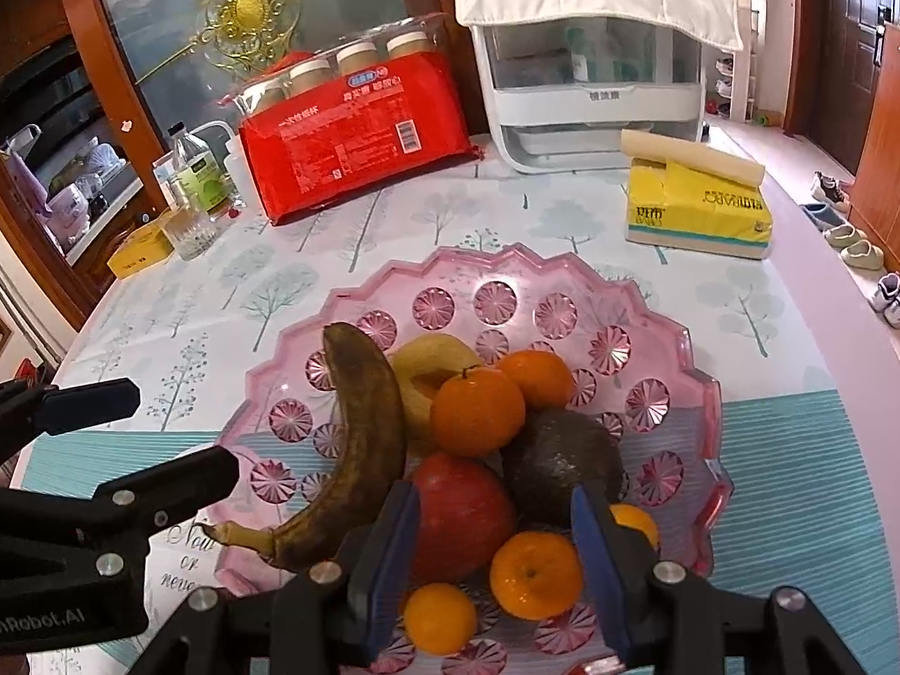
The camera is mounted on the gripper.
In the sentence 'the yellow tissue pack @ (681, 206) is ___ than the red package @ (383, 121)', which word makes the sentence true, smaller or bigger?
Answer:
smaller
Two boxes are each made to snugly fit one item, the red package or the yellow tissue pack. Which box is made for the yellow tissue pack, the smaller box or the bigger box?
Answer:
the smaller box
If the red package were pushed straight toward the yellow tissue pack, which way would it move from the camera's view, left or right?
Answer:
right
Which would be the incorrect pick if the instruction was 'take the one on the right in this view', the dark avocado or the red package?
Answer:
the red package
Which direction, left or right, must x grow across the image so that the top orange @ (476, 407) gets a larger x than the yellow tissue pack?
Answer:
left
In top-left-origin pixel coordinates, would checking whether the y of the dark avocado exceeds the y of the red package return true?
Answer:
yes
